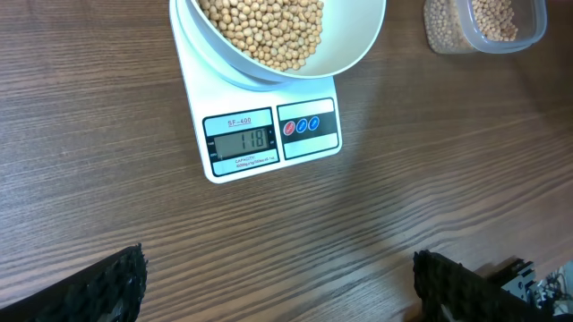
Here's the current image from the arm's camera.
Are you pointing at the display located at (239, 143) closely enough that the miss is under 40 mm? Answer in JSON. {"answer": false}
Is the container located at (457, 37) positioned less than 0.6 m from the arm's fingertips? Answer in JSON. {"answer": true}
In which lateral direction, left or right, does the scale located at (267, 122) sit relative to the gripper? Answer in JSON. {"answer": "left"}
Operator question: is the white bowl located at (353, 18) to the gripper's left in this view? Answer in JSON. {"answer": false}
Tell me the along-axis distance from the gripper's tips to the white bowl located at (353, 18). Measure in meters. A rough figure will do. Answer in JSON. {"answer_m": 0.22}
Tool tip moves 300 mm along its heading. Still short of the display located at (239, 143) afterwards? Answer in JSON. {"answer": false}
